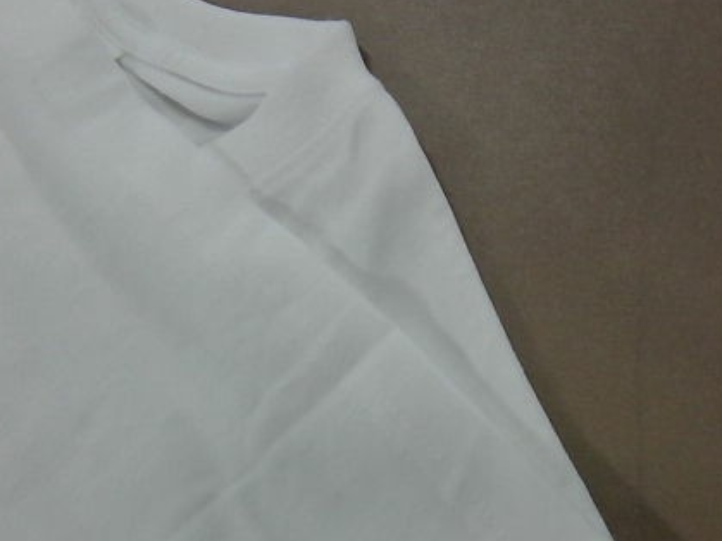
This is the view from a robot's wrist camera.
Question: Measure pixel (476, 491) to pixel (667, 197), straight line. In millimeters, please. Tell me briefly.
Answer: Close to 84 millimeters.

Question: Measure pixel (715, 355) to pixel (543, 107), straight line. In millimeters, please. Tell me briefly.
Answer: Close to 78 millimeters.

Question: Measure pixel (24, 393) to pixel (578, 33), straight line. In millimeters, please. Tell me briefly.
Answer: Close to 189 millimeters.

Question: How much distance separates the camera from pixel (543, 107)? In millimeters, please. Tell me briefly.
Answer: Maybe 209 millimeters.

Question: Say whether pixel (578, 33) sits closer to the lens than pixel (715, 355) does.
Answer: No.

